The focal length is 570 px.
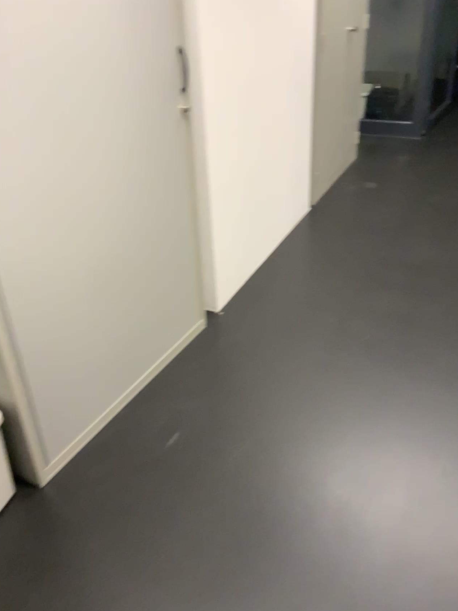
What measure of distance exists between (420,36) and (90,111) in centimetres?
366

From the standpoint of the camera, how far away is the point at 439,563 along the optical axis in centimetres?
154

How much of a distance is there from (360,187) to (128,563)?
3.02 m

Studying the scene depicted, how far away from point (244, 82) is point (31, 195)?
1413 mm

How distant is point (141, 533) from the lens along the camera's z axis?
1.65 meters

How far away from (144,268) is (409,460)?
110cm

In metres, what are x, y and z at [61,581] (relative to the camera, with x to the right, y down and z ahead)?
(-0.45, 0.73, 1.53)

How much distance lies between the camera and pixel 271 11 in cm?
270

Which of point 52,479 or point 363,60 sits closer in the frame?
point 52,479

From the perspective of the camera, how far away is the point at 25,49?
1.37 meters

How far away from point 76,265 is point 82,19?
2.27 ft

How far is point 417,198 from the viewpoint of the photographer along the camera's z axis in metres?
3.67

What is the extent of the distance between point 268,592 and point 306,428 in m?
0.61

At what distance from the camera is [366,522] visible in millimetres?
1651

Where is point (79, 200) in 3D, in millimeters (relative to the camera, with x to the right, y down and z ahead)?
(-442, -309, 1671)

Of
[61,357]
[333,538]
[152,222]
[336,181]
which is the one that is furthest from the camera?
[336,181]

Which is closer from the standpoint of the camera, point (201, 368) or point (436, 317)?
point (201, 368)

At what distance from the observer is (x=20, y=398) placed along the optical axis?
5.39 feet

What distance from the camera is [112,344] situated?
6.57 feet

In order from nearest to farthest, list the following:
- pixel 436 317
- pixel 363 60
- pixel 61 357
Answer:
pixel 61 357 → pixel 436 317 → pixel 363 60

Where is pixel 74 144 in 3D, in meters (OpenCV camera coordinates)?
(-0.44, -0.46, 1.59)

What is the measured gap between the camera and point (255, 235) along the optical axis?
9.91 feet

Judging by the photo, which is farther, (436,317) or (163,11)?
(436,317)
